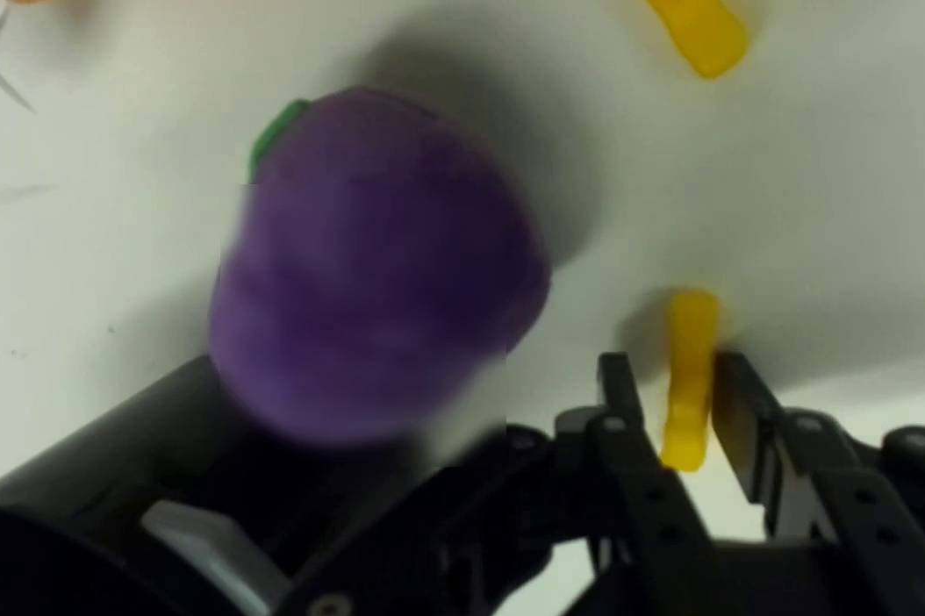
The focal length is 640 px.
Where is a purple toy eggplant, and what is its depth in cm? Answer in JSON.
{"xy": [386, 270], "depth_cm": 12.0}
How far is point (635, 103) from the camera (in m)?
0.149
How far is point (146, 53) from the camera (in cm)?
17.7
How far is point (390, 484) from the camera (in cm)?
19.2
